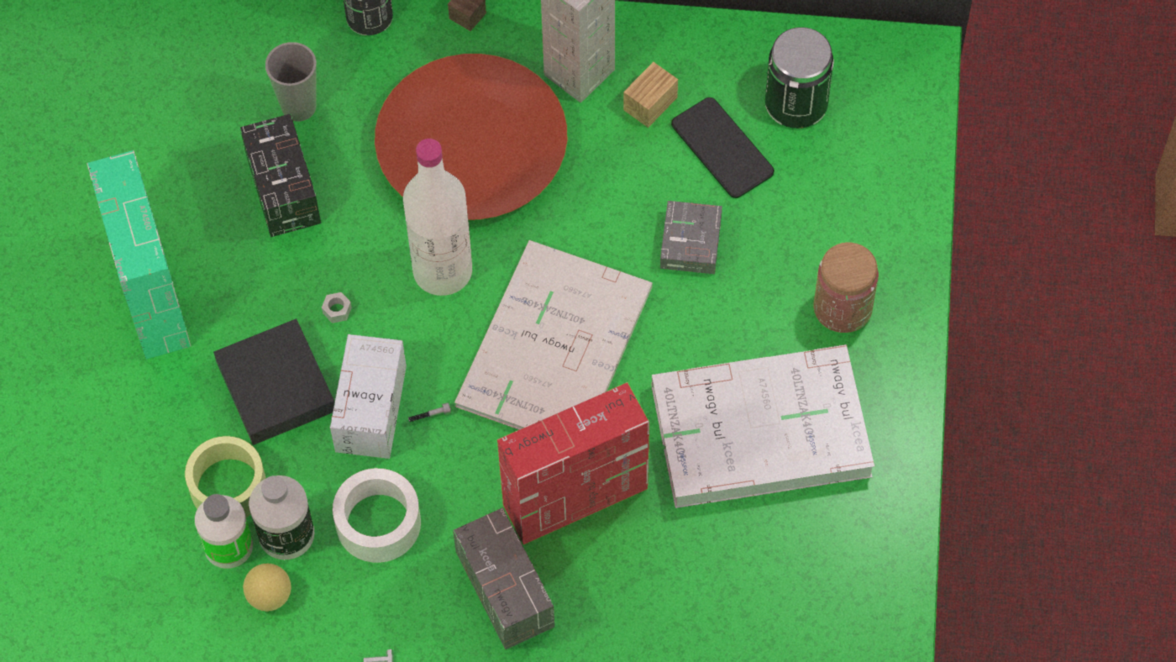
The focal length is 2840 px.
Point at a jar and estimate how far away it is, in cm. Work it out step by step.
Location: (846, 287)
Edges: (817, 282), (875, 292)
Span in pixels = √((875 − 817)² + (292 − 282)²) = 59 px
Real span ≈ 7.2 cm
Depth = focal length × real span ÷ span in pixels = 2840 × 7.2 ÷ 59 = 346.6 cm
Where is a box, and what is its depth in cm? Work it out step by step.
Location: (280, 175)
Edges: (264, 120), (297, 230)
Span in pixels = √((297 − 264)² + (230 − 120)²) = 115 px
Real span ≈ 14.6 cm
Depth = focal length × real span ÷ span in pixels = 2840 × 14.6 ÷ 115 = 360.6 cm
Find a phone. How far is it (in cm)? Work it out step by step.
Location: (722, 147)
Edges: (703, 163), (742, 131)
Span in pixels = √((742 − 703)² + (163 − 131)²) = 50 px
Real span ≈ 6.9 cm
Depth = focal length × real span ÷ span in pixels = 2840 × 6.9 ÷ 50 = 391.9 cm
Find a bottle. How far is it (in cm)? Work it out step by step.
Location: (437, 224)
Edges: (405, 220), (466, 213)
Span in pixels = √((466 − 405)² + (220 − 213)²) = 61 px
Real span ≈ 7.5 cm
Depth = focal length × real span ÷ span in pixels = 2840 × 7.5 ÷ 61 = 349.2 cm
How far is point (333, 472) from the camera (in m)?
3.50
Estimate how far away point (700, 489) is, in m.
3.45
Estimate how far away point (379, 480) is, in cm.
344.5
